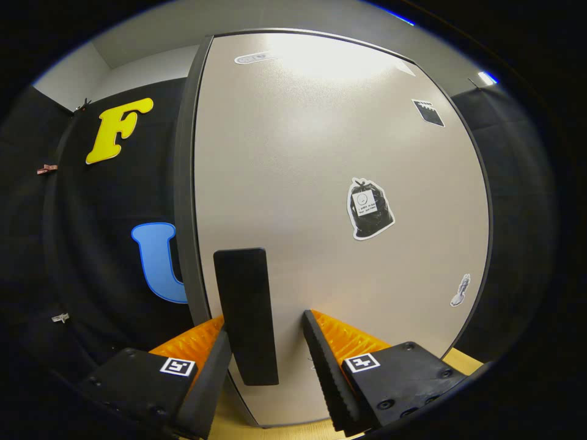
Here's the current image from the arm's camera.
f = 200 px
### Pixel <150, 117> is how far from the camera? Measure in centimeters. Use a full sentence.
Pixel <150, 117> appears at a camera distance of 47.6 cm.

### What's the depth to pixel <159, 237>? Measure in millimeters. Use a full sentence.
Pixel <159, 237> is at a depth of 487 mm.

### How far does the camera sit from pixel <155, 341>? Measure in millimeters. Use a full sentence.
The estimated depth of pixel <155, 341> from the camera is 442 mm.

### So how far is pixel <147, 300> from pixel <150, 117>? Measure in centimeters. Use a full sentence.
Between pixel <147, 300> and pixel <150, 117>, the distance is 71.6 cm.

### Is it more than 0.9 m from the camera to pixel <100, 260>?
No

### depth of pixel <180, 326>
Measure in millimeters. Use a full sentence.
Seen from the camera, pixel <180, 326> lies at a depth of 478 mm.

